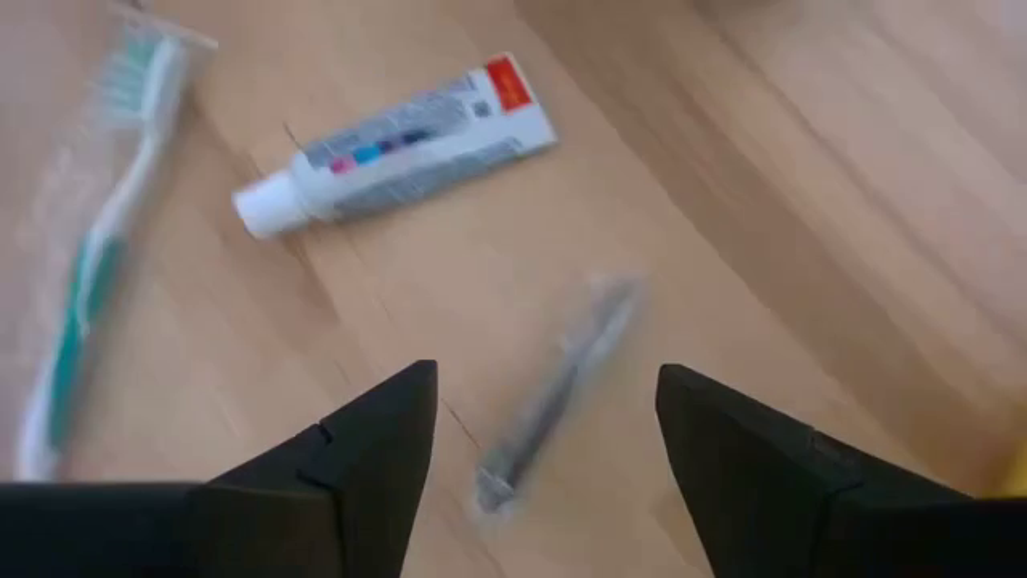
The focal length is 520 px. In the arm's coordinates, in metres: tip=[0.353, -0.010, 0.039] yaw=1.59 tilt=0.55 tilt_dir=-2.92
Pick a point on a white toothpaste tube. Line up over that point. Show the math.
White toothpaste tube: pixel (469, 126)
Spot straight below the gripper: (564, 382)
Error right in the picture: about -0.029 m
Error up in the picture: about 0.082 m
Picture right, in the arm's axes = (cos(yaw), sin(yaw)) = (cos(1.59), sin(1.59)) = (-0.019, 1.000)
Picture up, in the arm's axes = (-sin(yaw), cos(yaw)) = (-1.000, -0.019)
Move = error right * picture right + error up * picture up = -0.029 * (-0.019, 1.000) + 0.082 * (-1.000, -0.019) = (-0.081, -0.031) m
Target = tip + move = (0.353, -0.010) + (-0.081, -0.031) = (0.272, -0.041) m
Length of the move = sqrt((-0.081)^2 + (-0.031)^2) = 0.087 m
Lined up already (within 0.02 m)? 0.087 >= 0.02, so no
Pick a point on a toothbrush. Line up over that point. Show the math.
Toothbrush: pixel (145, 77)
Spot straight below the gripper: (564, 382)
Error right in the picture: about -0.140 m
Error up in the picture: about 0.102 m
Picture right, in the arm's axes = (cos(yaw), sin(yaw)) = (cos(1.59), sin(1.59)) = (-0.019, 1.000)
Picture up, in the arm's axes = (-sin(yaw), cos(yaw)) = (-1.000, -0.019)
Move = error right * picture right + error up * picture up = -0.140 * (-0.019, 1.000) + 0.102 * (-1.000, -0.019) = (-0.099, -0.142) m
Target = tip + move = (0.353, -0.010) + (-0.099, -0.142) = (0.254, -0.152) m
Length of the move = sqrt((-0.099)^2 + (-0.142)^2) = 0.173 m
Lined up already (within 0.02 m)? 0.173 >= 0.02, so no
